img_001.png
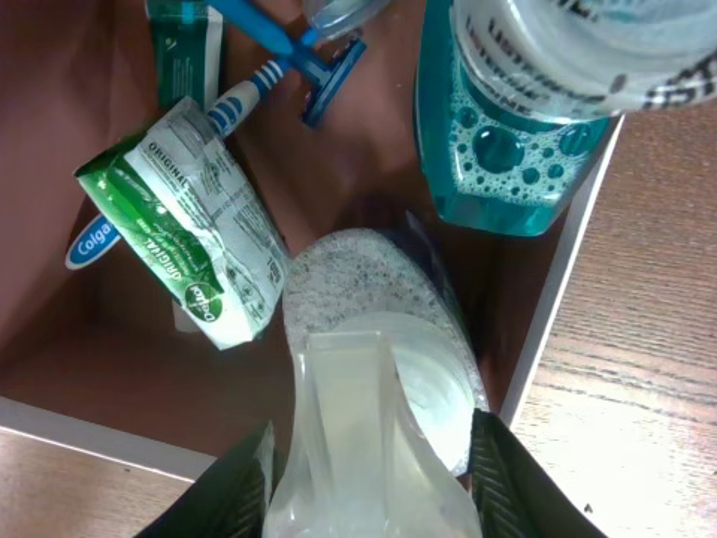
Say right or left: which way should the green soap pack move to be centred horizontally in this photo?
right
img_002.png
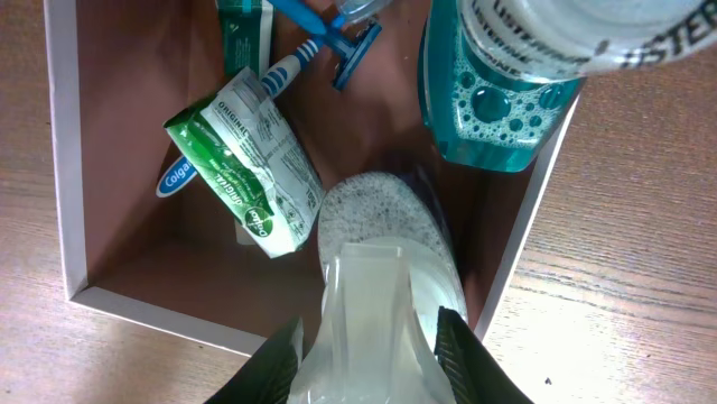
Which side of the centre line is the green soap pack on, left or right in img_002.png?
left
